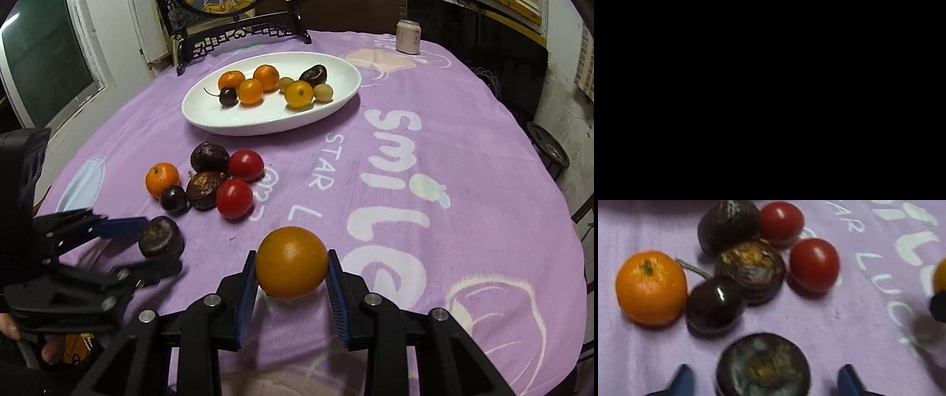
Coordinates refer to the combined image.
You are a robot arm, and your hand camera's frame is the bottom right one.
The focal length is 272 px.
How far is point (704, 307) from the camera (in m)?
0.12
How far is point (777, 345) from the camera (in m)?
0.12
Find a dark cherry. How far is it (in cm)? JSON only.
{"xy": [715, 305], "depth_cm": 12.3}
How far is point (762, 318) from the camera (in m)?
0.15
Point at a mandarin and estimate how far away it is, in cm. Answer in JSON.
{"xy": [650, 287], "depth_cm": 11.7}
